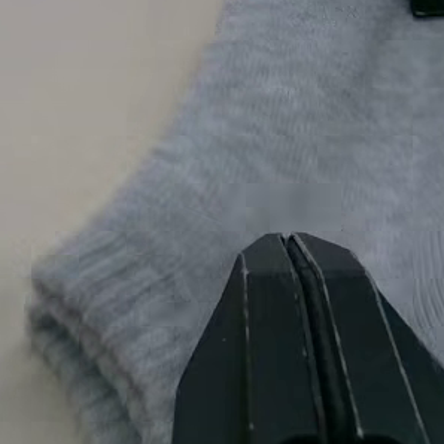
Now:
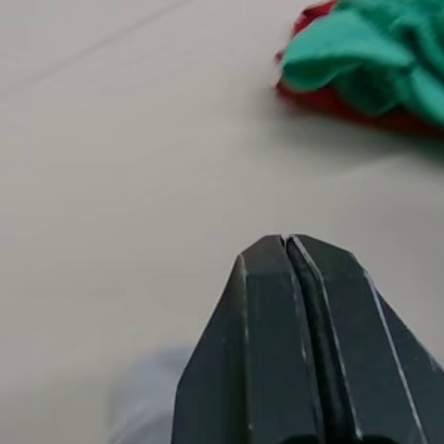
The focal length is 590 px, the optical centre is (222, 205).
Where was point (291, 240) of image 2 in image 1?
on the gripper
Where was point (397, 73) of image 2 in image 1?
out of view
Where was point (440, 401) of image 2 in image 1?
on the gripper
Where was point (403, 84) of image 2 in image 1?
out of view
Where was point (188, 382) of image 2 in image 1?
on the gripper
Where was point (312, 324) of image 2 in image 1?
on the gripper
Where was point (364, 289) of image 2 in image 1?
on the gripper
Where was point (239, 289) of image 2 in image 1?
on the gripper
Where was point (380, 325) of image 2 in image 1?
on the gripper
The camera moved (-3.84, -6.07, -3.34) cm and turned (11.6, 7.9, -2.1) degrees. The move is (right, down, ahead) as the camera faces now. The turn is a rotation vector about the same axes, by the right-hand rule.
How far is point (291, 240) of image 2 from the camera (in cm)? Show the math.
In image 1: it moves with the camera, so can't triangulate
Estimated depth ≈ 8.7 cm
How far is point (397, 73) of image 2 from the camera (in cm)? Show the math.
In image 1: out of view, so can't triangulate
Estimated depth ≈ 31.7 cm
